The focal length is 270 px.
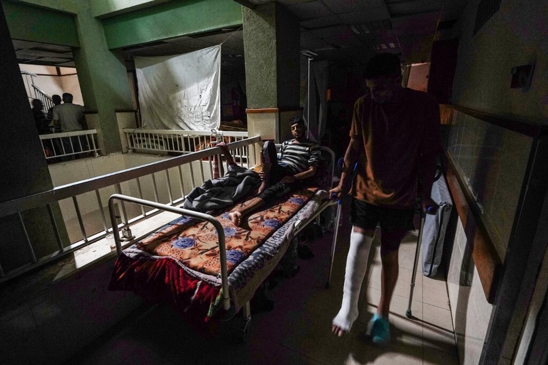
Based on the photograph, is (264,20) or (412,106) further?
(264,20)

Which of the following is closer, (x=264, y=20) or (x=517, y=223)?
(x=517, y=223)

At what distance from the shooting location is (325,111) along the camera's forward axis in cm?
630

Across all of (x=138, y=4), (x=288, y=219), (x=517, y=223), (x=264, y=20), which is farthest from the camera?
(x=138, y=4)

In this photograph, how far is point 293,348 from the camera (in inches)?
62.9

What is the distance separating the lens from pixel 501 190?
3.52ft

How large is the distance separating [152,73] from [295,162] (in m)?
3.35

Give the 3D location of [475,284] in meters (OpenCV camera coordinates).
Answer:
(1.00, 0.50, 1.33)

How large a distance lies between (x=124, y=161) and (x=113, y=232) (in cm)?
459

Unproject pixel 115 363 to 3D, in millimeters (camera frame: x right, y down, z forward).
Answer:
(-918, 1050, 1549)

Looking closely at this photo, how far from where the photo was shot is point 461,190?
164 centimetres

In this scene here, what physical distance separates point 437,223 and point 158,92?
4478 millimetres

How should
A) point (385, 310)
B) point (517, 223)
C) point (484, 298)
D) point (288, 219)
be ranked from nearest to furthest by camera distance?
point (517, 223), point (484, 298), point (385, 310), point (288, 219)

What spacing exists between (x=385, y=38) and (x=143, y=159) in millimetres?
5215

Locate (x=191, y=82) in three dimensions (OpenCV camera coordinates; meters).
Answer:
(-1.27, -1.54, 4.08)

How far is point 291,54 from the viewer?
11.5 feet

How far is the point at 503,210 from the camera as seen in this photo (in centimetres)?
103

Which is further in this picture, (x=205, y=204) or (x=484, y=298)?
(x=205, y=204)

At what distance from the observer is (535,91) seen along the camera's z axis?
0.97 metres

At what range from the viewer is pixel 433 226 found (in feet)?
6.95

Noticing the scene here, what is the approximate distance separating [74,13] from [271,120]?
4146 millimetres

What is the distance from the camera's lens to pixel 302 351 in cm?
157

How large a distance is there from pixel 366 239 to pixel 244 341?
0.97 metres
